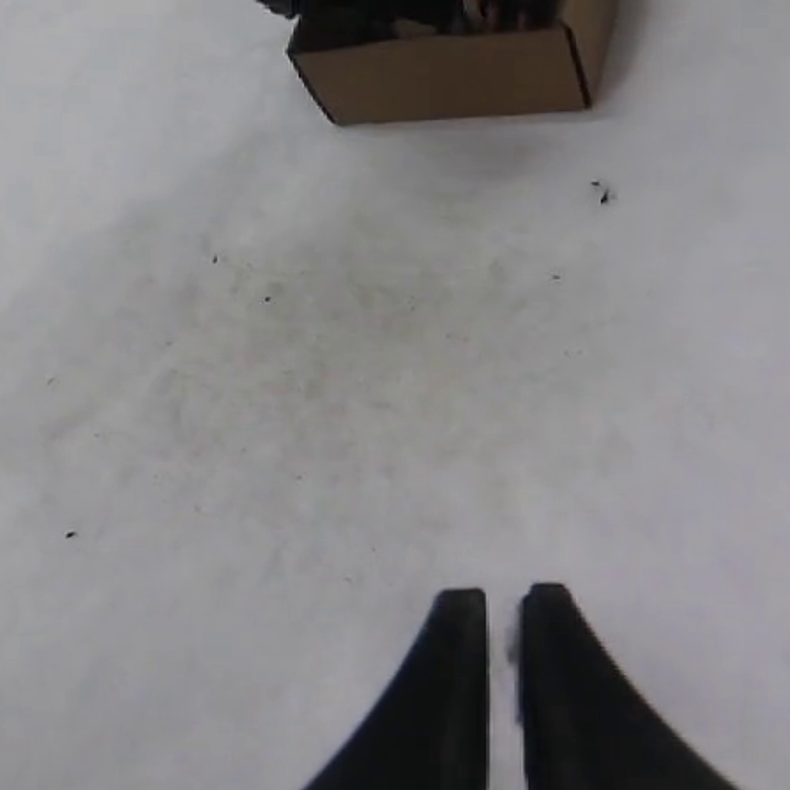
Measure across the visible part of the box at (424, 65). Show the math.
Physical size ≈ 15.6 cm
Edges: (299, 74), (606, 53)
Size in the image = √((606 − 299)² + (74 − 53)²) = 308 px
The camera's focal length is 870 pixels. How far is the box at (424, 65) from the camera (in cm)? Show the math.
Distance = focal length × physical size ÷ size in the image = 870 × 15.6 ÷ 308 = 44.1 cm
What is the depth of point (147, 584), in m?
0.381
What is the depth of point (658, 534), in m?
0.317
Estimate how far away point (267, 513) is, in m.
0.378
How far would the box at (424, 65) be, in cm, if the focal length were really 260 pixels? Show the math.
Distance = focal length × physical size ÷ size in the image = 260 × 15.6 ÷ 308 = 13.2 cm
